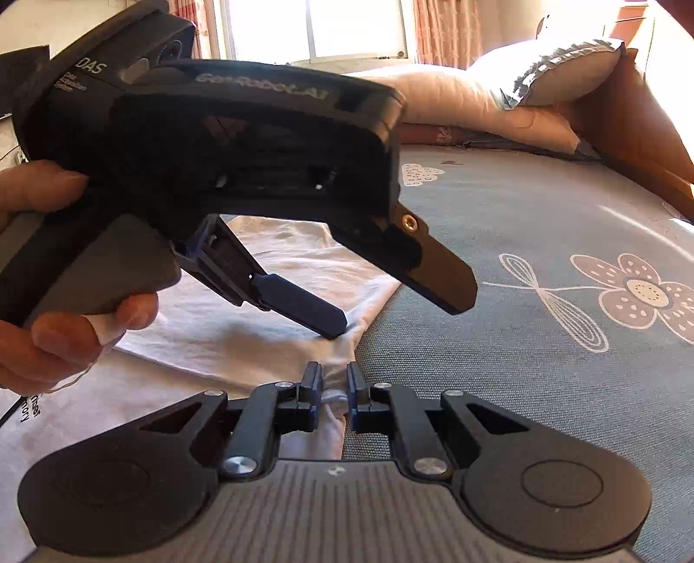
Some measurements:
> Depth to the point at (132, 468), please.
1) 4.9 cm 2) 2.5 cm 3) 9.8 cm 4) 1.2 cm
1
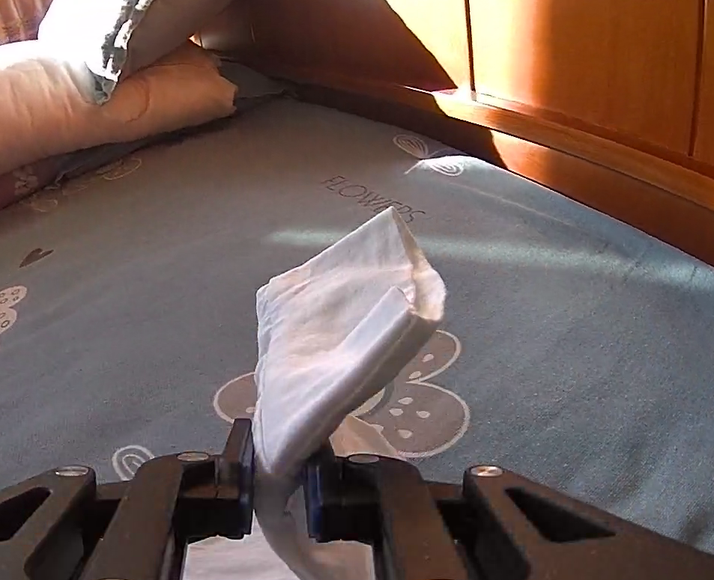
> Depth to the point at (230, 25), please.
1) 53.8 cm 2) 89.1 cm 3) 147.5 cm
2
